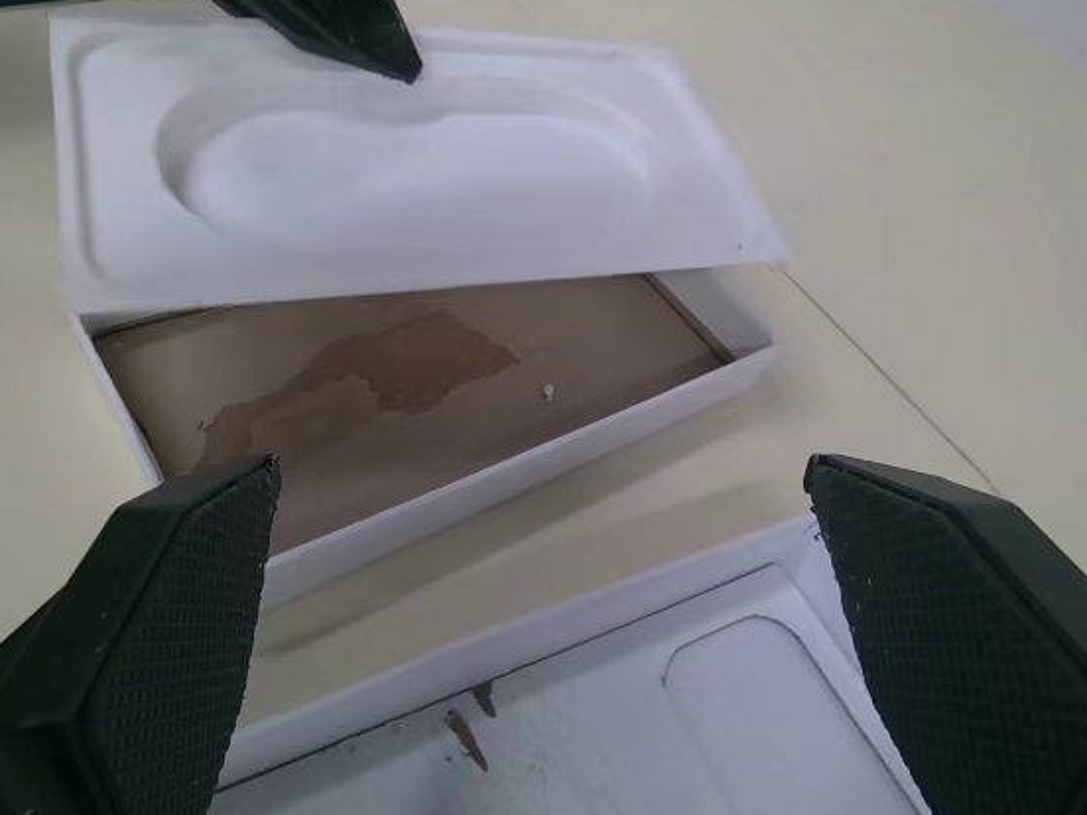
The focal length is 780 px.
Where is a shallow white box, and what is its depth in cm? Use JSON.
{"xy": [239, 168], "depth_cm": 18.9}
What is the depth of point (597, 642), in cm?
18.1
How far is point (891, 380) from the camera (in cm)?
26.3
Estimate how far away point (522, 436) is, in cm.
21.6
